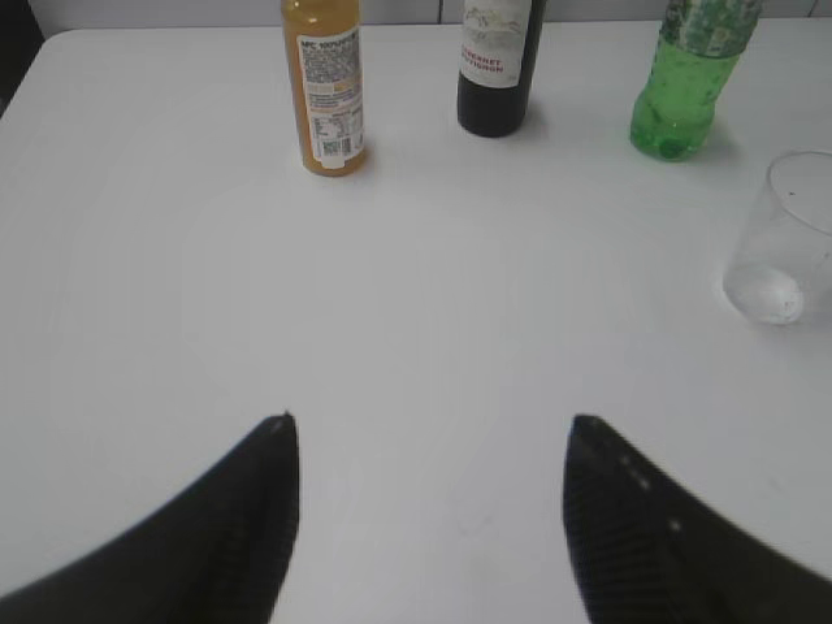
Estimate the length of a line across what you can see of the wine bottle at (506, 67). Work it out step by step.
Real size ≈ 5.6 cm
Opposite edges: (462, 64), (533, 69)
Size in the image = √((533 − 462)² + (69 − 64)²) = 71 px
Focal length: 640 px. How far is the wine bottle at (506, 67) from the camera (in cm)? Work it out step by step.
Distance = focal length × real size ÷ size in the image = 640 × 5.6 ÷ 71 = 50.5 cm
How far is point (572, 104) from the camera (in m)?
0.580
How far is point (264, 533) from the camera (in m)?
0.098
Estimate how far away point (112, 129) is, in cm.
53.9
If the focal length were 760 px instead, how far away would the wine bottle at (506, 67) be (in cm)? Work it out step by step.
Distance = focal length × real size ÷ size in the image = 760 × 5.6 ÷ 71 = 59.9 cm
